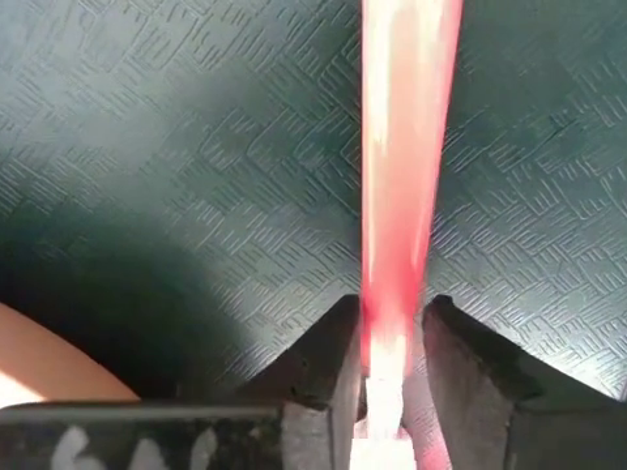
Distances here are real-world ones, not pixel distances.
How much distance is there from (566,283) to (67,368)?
5.37 inches

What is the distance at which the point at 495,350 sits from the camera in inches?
2.76

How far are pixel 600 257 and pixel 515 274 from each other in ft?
0.083

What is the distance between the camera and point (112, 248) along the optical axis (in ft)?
0.423

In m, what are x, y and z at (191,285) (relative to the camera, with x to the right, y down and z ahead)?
(-0.036, 0.015, 0.131)

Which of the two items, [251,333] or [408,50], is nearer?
[408,50]

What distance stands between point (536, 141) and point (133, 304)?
0.415 feet

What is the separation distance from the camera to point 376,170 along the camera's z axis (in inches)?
3.39

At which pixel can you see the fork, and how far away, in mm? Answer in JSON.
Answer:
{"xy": [399, 196], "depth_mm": 87}

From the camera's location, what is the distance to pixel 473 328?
0.263 ft

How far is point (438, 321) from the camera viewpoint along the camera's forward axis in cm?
8.5

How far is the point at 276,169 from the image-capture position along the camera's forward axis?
111 mm

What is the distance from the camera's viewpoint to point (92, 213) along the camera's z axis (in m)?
0.124

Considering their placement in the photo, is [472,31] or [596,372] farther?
[596,372]

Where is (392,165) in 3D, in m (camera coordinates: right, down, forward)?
(0.016, -0.014, 0.084)

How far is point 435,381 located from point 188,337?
8.4 centimetres

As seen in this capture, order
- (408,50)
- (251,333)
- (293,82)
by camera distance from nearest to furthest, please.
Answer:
(408,50)
(293,82)
(251,333)

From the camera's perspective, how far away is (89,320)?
14.1cm
